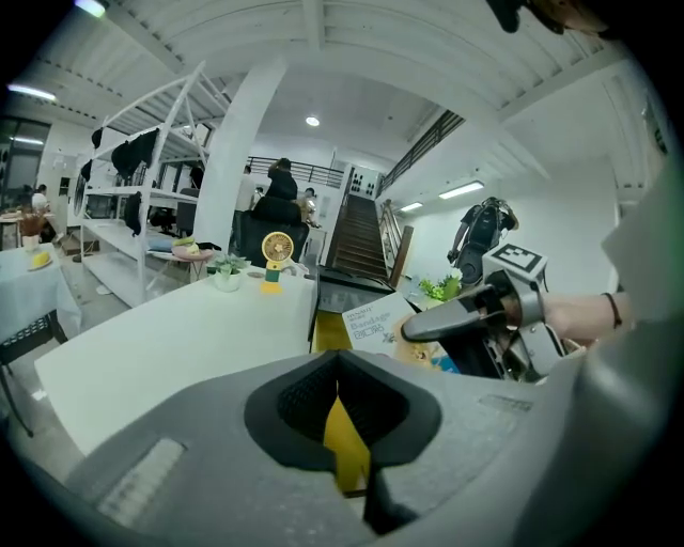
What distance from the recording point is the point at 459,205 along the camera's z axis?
3.158 meters

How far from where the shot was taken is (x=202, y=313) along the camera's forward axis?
22.9cm

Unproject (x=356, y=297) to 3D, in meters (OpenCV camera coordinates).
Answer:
(0.038, 0.054, 0.328)

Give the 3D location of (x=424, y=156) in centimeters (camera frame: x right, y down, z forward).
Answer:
(179.0, -236.2, 268.2)

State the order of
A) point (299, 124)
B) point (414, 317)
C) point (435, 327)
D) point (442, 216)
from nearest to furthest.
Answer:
point (435, 327) < point (414, 317) < point (442, 216) < point (299, 124)

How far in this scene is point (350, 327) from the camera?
19.9 centimetres

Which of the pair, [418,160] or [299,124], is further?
[299,124]

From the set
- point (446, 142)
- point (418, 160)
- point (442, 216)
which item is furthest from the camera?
point (442, 216)

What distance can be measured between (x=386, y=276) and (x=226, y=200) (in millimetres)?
3126

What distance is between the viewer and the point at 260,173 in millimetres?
5974

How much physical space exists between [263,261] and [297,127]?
285.23 inches

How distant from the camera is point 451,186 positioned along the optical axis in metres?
3.047

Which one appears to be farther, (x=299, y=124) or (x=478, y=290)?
(x=299, y=124)

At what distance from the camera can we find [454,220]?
3270 mm

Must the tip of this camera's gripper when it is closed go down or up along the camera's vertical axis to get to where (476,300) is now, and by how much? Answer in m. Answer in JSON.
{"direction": "up", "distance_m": 0.023}

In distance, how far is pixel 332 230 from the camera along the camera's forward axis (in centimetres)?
298.2

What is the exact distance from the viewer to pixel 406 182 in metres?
3.685

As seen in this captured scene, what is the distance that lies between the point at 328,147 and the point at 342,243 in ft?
17.787

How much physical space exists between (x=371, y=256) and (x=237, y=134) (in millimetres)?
3356

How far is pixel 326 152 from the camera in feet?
20.581

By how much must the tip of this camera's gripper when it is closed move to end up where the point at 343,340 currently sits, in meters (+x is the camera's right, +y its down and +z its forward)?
(0.002, 0.063, 0.150)

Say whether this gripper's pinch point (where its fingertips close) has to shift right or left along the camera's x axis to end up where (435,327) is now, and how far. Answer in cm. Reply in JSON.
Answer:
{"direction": "right", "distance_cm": 8.6}

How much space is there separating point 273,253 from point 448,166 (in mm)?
3641

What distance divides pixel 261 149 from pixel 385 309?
8.414 m

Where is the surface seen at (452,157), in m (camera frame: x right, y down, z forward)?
(2.026, -2.009, 2.150)

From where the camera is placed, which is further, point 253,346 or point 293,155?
point 293,155

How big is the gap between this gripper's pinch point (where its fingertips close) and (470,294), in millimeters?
137
